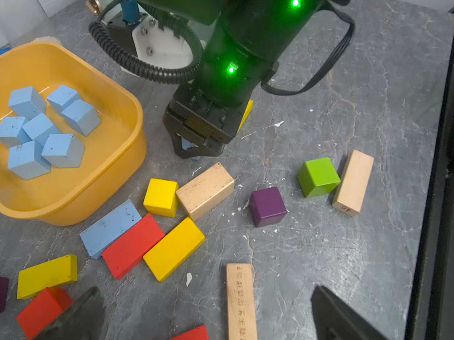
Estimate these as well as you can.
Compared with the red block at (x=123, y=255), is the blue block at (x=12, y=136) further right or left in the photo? Left.
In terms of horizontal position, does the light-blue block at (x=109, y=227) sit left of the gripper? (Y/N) Y.
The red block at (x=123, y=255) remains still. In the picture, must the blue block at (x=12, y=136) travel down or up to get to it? Down.
